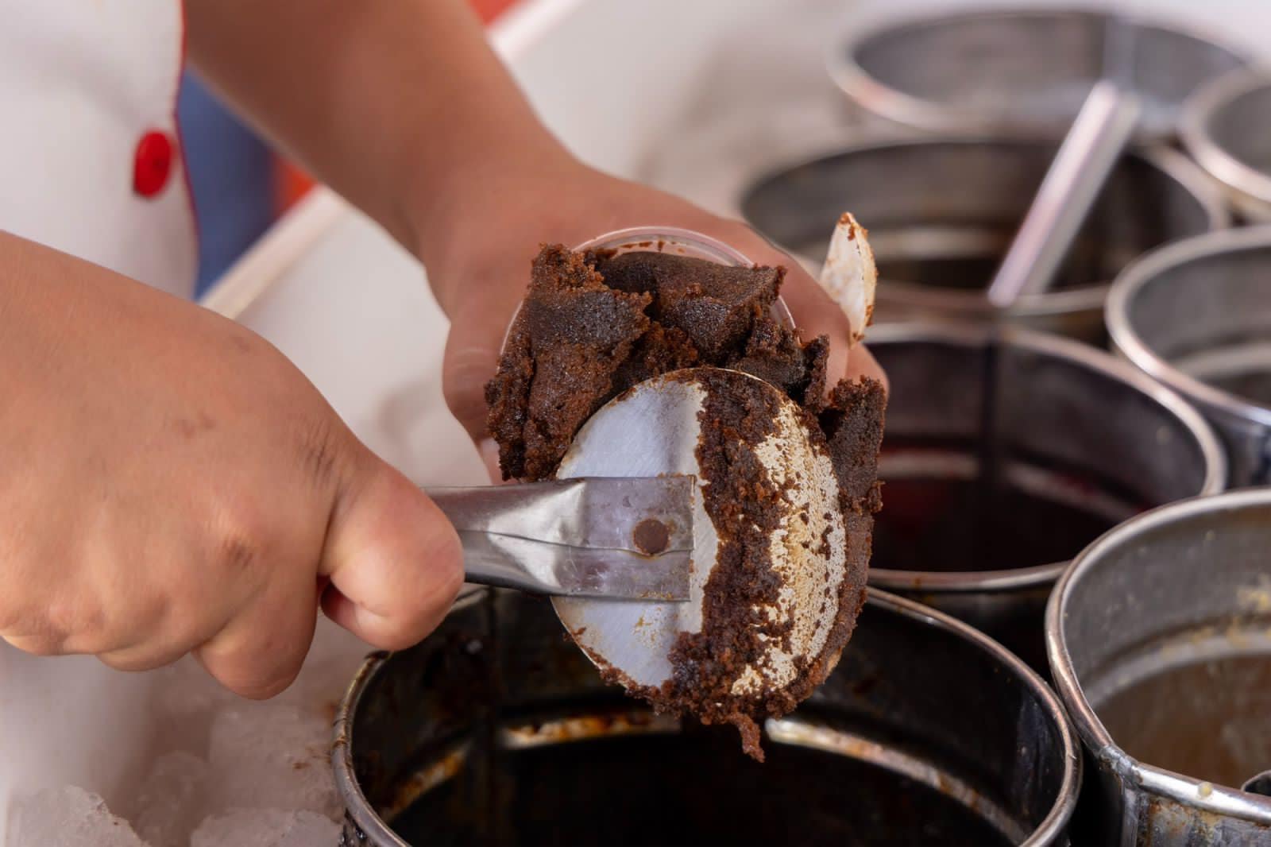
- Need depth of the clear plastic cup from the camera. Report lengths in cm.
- 52.7 cm
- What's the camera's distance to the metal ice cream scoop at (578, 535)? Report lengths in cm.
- 46.9 cm
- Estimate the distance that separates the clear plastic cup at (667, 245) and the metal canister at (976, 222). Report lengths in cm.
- 39.3 cm
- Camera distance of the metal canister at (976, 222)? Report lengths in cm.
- 89.3 cm
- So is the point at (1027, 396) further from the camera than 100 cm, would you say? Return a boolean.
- false
